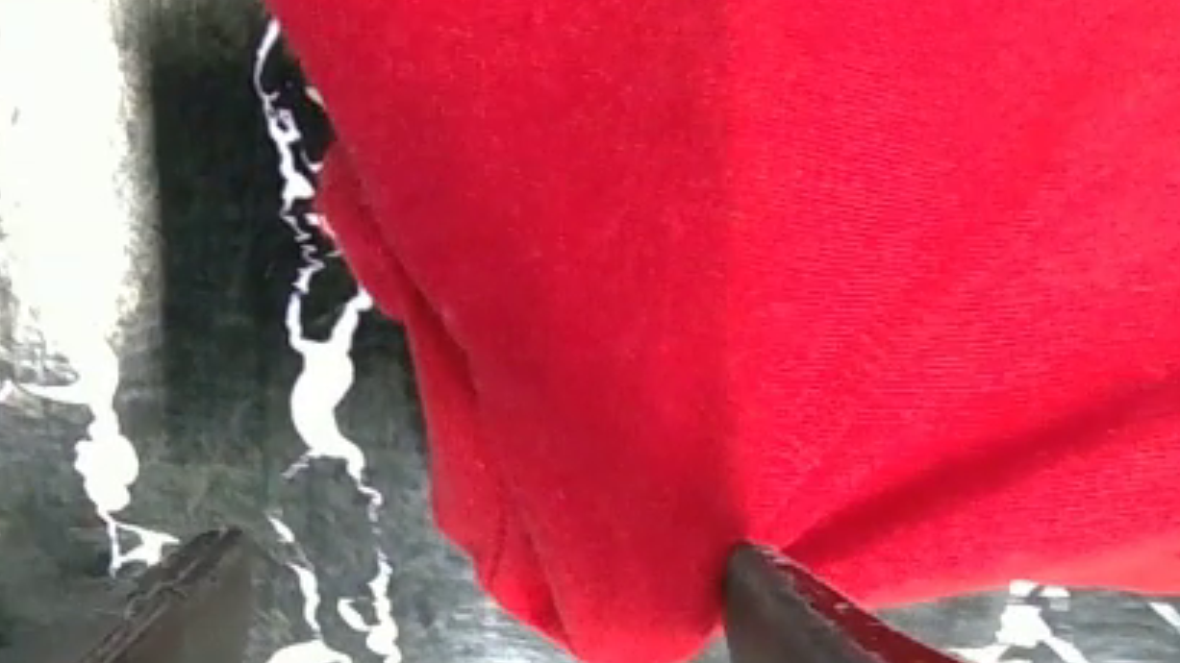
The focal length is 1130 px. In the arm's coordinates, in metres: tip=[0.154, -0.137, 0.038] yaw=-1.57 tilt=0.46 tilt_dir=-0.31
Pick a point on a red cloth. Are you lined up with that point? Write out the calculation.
Red cloth: at (872, 171)
Going straight down, the gripper lands at: (476, 536)
Error right in the picture ~ 0.055 m
Error up in the picture ~ 0.048 m
Picture right, in the arm's axes = (cos(yaw), sin(yaw)) = (cos(-1.57), sin(-1.57)) = (0.001, -1.000)
Picture up, in the arm's axes = (-sin(yaw), cos(yaw)) = (1.000, 0.001)
Move = error right * picture right + error up * picture up = 0.055 * (0.001, -1.000) + 0.048 * (1.000, 0.001) = (0.048, -0.055) m
New position = tip + move = (0.154, -0.137) + (0.048, -0.055) = (0.202, -0.192) m
Length of the move = sqrt(0.048**2 + (-0.055)**2) = 0.073 m
Lined up (within 0.02 m)? 0.073 >= 0.02, so no
